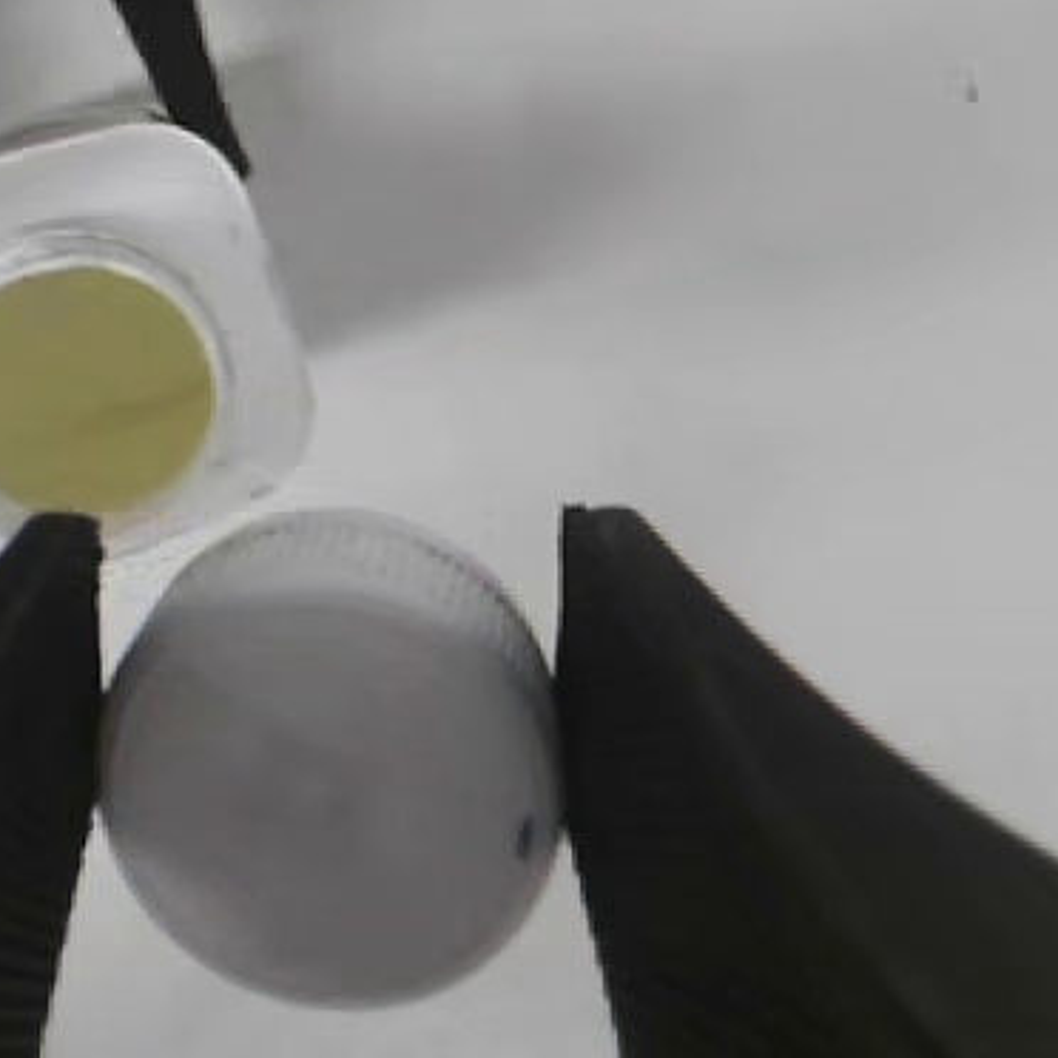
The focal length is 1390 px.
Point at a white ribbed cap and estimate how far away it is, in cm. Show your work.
Location: (325, 752)
Edges: (100, 759), (558, 759)
Size in the image = 558 - 100 = 458 px
True size ≈ 3.6 cm
Depth = focal length · true size / size in the image = 1390 · 3.6 / 458 = 10.9 cm
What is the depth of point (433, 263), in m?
0.275
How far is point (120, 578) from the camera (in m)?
0.280
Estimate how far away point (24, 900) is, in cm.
9.2
